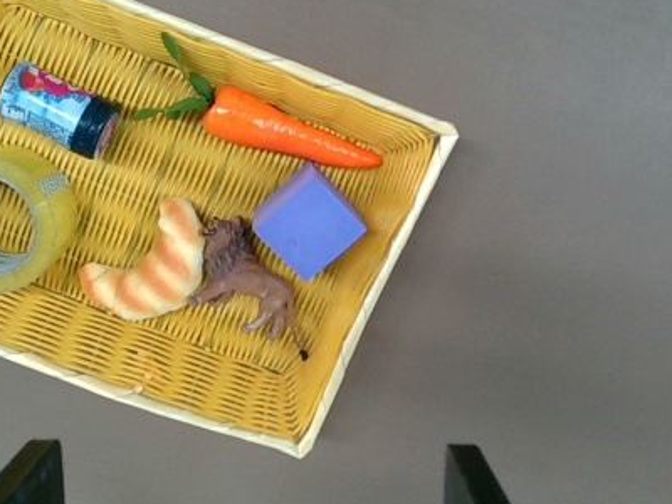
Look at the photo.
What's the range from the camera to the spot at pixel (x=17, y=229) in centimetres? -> Approx. 54.0 cm
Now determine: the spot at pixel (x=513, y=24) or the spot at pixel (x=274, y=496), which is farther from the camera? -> The spot at pixel (x=274, y=496)
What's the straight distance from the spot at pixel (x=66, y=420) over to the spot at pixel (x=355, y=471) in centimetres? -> Approx. 27.1 cm
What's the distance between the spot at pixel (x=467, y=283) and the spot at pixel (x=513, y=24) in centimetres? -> Approx. 21.7 cm
